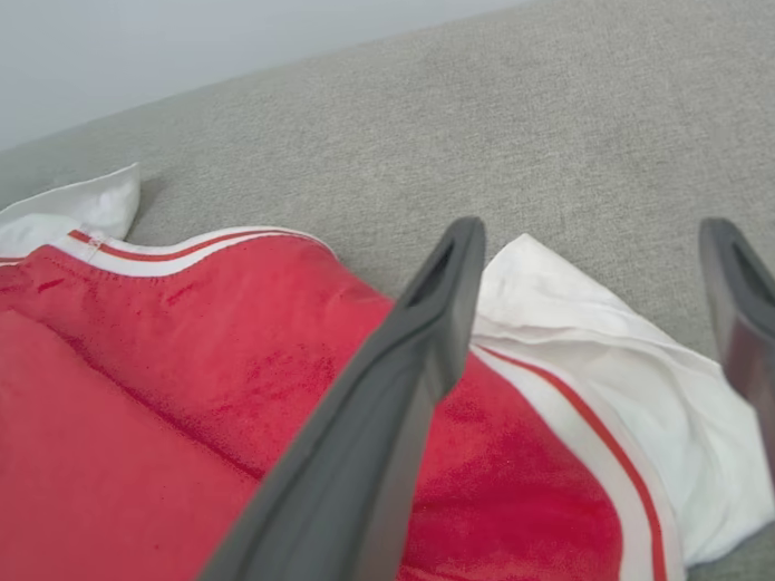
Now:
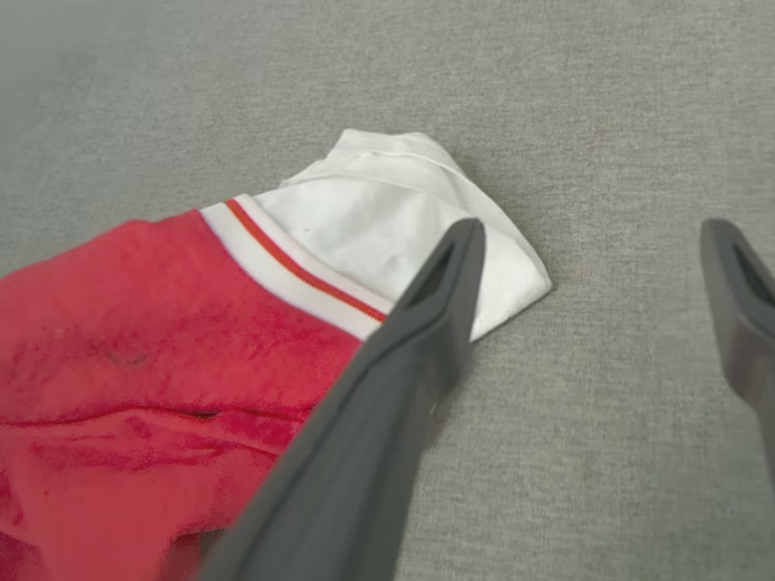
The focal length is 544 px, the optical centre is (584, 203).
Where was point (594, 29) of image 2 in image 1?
[481, 85]
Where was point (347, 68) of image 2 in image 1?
[284, 143]
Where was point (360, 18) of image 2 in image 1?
[295, 111]
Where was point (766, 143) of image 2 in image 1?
[611, 124]
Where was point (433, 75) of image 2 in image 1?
[356, 133]
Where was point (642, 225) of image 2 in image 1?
[526, 189]
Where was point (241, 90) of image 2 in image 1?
[190, 175]
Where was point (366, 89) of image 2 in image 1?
[300, 152]
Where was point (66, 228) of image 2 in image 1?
hidden
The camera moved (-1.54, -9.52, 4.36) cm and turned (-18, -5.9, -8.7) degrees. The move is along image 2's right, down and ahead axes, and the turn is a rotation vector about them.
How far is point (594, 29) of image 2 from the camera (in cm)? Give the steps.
Same point in image 1: (481, 85)
Lens distortion: small
Without the rotation = (481, 85) rotated by (18, 5.9, 8.7) degrees = (564, -123)
Disparity in y = -123 - 29 = -152 px
Pixels from centre = -123 - 203 = -326 px
Depth = (focal length · move down - pixels from centre · move ahead) / disparity = (544 · (-9.52) - (-326) · 4.36) / (-152) = (-5178.88 - (-1421.36)) / (-152) = -3757.52 / (-152) = 24.7 cm
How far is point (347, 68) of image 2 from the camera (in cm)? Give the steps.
Same point in image 1: (284, 143)
Lens distortion: small
Without the rotation = (284, 143) rotated by (18, 5.9, 8.7) degrees = (354, -79)
Disparity in y = -79 - 68 = -147 px
Pixels from centre = -79 - 203 = -282 px
Depth = (focal length · move down - pixels from centre · move ahead) / disparity = (544 · (-9.52) - (-282) · 4.36) / (-147) = (-5178.88 - (-1229.52)) / (-147) = -3949.36 / (-147) = 26.9 cm
